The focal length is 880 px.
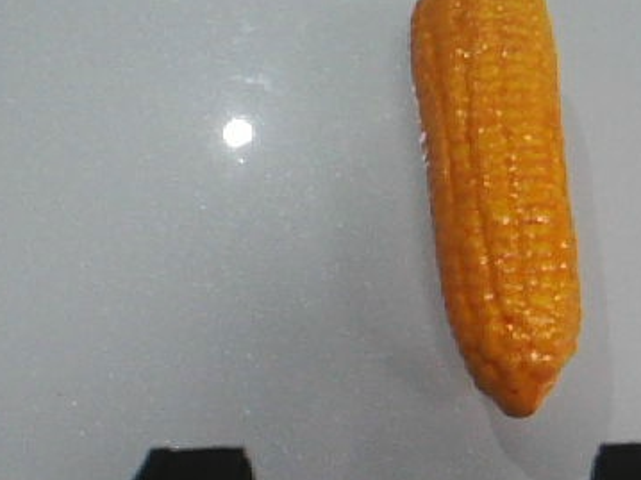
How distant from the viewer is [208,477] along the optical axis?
0.11m

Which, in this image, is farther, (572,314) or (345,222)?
(345,222)

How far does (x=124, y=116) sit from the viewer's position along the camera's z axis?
31.3 cm

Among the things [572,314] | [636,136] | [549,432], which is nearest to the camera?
[572,314]

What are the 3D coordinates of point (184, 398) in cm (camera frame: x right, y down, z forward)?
(-4.1, 4.8, 27.0)

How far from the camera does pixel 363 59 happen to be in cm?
30.9

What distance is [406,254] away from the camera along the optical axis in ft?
0.91

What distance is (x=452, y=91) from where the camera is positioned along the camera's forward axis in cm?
24.9

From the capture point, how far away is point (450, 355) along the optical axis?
262 millimetres

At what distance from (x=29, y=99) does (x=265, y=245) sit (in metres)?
0.10

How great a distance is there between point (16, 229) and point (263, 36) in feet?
0.35

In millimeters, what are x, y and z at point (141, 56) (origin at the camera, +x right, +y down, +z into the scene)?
(-63, -65, 322)

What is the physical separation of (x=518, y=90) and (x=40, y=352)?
6.54 inches

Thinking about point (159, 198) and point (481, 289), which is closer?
point (481, 289)

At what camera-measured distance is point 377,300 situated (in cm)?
27.3

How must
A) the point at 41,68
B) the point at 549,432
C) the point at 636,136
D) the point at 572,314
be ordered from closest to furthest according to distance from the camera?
the point at 572,314 < the point at 549,432 < the point at 636,136 < the point at 41,68

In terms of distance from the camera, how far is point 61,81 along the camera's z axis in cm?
32.3

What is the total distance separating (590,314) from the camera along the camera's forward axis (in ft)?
0.86

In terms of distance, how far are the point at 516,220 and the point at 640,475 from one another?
0.443 feet

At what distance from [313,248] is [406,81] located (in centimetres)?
6.8

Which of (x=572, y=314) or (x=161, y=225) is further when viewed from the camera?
(x=161, y=225)

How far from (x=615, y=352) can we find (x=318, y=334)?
9.0 centimetres

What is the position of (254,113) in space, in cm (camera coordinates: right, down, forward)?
(-2.2, -4.3, 30.6)
